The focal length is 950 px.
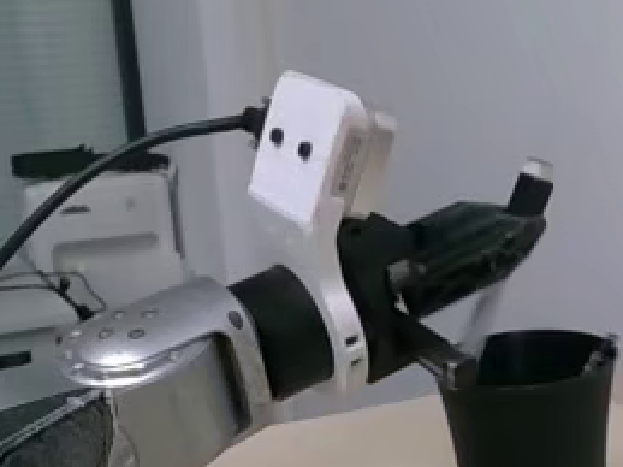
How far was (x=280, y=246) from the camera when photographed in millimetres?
364

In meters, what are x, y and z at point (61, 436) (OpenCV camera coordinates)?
(-0.023, 0.019, 0.087)

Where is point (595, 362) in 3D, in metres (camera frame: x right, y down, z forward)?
(0.125, 0.056, 0.408)

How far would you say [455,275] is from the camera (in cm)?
38.6

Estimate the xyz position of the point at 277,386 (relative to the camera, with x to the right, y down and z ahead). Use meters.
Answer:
(-0.012, 0.057, 0.351)

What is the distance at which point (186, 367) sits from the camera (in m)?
0.321

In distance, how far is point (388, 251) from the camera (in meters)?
0.367

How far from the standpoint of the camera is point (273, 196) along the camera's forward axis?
1.161 feet

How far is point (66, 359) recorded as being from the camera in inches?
12.99

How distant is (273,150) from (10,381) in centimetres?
12.4

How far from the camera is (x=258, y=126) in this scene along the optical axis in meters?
0.375

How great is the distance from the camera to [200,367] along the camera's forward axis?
325mm

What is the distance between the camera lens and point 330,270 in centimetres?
34.6
